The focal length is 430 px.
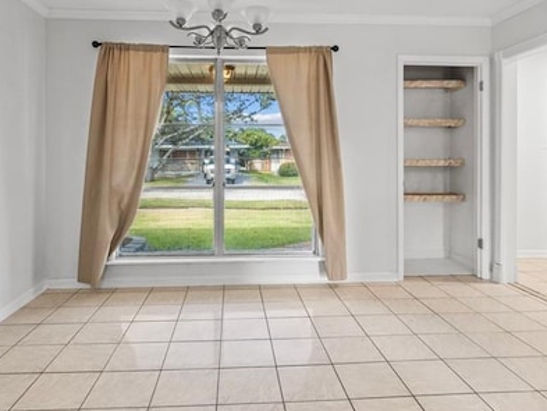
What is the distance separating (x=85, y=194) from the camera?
12.5 feet

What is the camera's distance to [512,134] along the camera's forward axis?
418cm

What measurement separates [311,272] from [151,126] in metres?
2.04

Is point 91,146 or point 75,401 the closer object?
point 75,401

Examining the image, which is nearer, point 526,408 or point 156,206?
point 526,408

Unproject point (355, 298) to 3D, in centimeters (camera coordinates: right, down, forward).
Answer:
(70, 79, 379)

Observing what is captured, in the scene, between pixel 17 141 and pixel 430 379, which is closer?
pixel 430 379

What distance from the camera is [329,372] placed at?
2496mm

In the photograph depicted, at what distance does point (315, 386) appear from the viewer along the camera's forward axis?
2341 mm

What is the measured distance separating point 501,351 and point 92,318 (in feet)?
9.29

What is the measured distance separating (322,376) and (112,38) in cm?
333

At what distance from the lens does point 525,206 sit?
5220mm

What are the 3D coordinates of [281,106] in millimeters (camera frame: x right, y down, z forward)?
(74, -923, 3947)

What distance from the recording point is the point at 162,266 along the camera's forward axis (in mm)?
4074

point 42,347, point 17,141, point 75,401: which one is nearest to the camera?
point 75,401

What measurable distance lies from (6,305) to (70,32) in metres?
2.40

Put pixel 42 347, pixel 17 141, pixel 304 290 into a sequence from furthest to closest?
pixel 304 290 > pixel 17 141 > pixel 42 347

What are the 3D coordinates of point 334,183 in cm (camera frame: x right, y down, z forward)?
(57, -22, 405)

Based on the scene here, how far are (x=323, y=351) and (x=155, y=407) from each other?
42.6 inches

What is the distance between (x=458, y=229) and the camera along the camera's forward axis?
4.82 meters

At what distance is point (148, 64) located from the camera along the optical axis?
3.79m

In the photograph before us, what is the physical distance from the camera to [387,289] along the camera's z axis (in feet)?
13.4

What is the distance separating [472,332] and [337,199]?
1.55m
